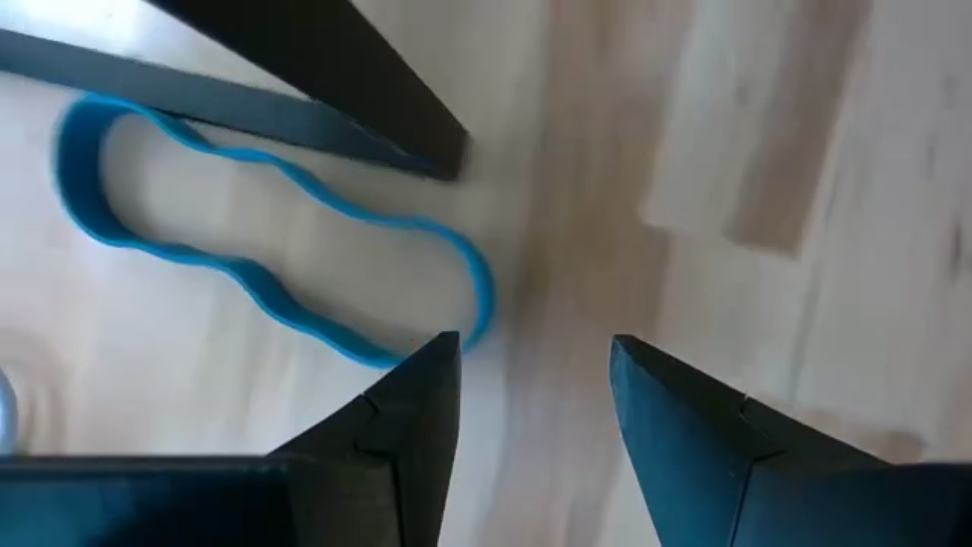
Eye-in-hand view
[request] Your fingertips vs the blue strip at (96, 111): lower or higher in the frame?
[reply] Lower.
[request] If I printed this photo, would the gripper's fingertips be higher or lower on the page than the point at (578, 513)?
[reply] Higher.
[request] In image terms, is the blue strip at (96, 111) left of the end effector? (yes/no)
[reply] Yes.
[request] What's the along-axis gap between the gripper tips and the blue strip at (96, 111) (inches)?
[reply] Approx. 3.0 inches.
